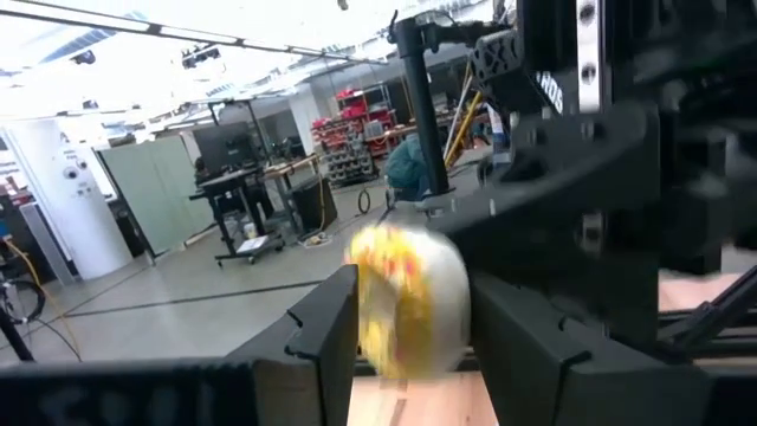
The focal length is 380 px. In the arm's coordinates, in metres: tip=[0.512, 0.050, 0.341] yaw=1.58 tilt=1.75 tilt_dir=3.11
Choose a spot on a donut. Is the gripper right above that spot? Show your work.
Donut: at (407, 301)
Going straight down, the gripper lands at: (417, 283)
Offset right in the picture ≈ -0.003 m
Offset up in the picture ≈ -0.013 m
Picture right, in the arm's axes = (cos(yaw), sin(yaw)) = (cos(1.58), sin(1.58)) = (-0.009, 1.000)
Picture up, in the arm's axes = (-sin(yaw), cos(yaw)) = (-1.000, -0.009)
Move = offset right × picture right + offset up × picture up = -0.003 × (-0.009, 1.000) + (-0.013) × (-1.000, -0.009) = (0.013, -0.003) m
New position = tip + move = (0.512, 0.050) + (0.013, -0.003) = (0.525, 0.047) m
Distance to move = √(0.013² + (-0.003)²) = 0.013 m
Lined up (within 0.02 m)? 0.013 < 0.02, so yes
